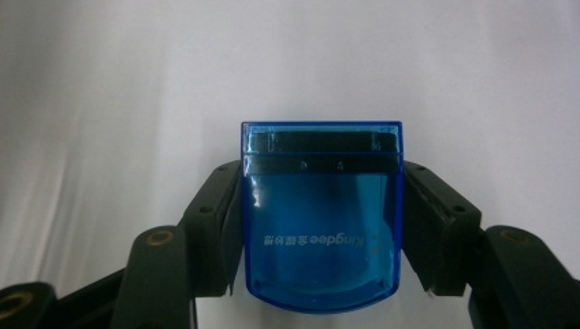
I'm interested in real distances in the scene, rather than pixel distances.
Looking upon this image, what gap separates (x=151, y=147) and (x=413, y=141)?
11.2 cm

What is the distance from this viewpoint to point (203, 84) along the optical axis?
0.429ft

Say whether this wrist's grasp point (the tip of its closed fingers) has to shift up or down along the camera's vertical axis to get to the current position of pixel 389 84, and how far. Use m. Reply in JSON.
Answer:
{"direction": "up", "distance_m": 0.045}

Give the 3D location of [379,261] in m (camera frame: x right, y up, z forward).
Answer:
(0.024, -0.026, 0.079)

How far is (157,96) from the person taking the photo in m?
0.128

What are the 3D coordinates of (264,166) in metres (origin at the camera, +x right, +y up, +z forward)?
(-0.007, -0.001, 0.078)

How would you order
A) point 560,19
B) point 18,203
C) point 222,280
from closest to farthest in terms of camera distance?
point 222,280
point 18,203
point 560,19

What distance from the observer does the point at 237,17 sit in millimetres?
141

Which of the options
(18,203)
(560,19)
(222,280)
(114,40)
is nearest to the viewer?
(222,280)

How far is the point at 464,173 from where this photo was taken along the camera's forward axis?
0.423 feet

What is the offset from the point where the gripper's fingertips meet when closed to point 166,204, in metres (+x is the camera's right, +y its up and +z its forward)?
(-0.058, -0.008, 0.003)

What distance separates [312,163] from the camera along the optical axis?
0.078 metres

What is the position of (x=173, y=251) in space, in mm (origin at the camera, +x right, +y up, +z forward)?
(-24, -18, 61)

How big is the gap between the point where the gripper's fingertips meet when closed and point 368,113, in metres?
0.045

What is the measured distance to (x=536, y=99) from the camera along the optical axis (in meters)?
0.142

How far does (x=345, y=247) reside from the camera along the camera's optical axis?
7.9 cm

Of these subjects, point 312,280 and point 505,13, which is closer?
point 312,280

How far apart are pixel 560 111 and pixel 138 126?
19.4 centimetres

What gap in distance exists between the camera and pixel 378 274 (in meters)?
0.079

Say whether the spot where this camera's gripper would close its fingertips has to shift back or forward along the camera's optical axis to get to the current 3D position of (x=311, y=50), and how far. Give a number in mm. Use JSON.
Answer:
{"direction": "forward", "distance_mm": 26}

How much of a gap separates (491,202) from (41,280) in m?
0.179

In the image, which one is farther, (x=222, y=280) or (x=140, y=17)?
(x=140, y=17)

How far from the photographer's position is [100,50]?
131 mm

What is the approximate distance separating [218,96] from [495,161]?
0.127m

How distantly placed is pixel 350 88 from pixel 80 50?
0.122 m

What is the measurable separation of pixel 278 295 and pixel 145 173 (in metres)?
0.075

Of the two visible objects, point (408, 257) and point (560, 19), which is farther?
point (560, 19)
